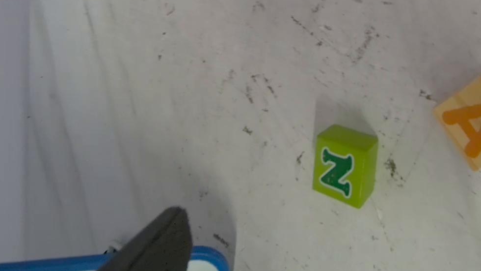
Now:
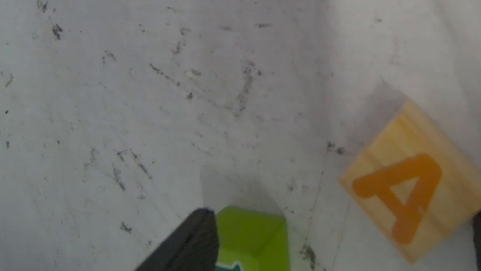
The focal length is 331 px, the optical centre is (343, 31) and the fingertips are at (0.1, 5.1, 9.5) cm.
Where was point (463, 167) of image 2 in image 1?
out of view
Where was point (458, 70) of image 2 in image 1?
out of view
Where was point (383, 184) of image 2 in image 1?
[464, 117]
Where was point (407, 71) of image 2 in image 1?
out of view
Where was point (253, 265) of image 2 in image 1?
[361, 157]
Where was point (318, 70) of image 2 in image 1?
[423, 40]
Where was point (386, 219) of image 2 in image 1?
[462, 139]
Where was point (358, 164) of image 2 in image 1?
[449, 102]
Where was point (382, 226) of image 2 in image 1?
[458, 144]
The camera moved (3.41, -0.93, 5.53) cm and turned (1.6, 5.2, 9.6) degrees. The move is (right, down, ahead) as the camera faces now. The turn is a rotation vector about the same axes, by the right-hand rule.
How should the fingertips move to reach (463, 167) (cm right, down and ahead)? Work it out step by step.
In image 1: out of view, so can't triangulate
Estimated depth: about 9.0 cm
Right of the camera: about 3.3 cm
Down from the camera: about 3.4 cm
From the fingertips = (right, down, depth) - fingertips = (3.3, 3.4, 9.0) - (0.1, 5.1, 9.5) = (3.2, -1.7, -0.5) cm
Between the fingers? maybe
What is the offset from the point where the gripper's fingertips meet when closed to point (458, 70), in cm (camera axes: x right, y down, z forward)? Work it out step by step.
In image 1: out of view, so can't triangulate
Estimated depth: about 9.6 cm
Right of the camera = (x - centre x) * depth / focal length = (458 - 343) * 9.6 / 331 = 3.3 cm
Down from the camera = (y - centre y) * depth / focal length = (70 - 31) * 9.6 / 331 = 1.1 cm
From the fingertips = (right, down, depth) - fingertips = (3.3, 1.1, 9.6) - (0.1, 5.1, 9.5) = (3.2, -4.0, 0.1) cm
Between the fingers? no
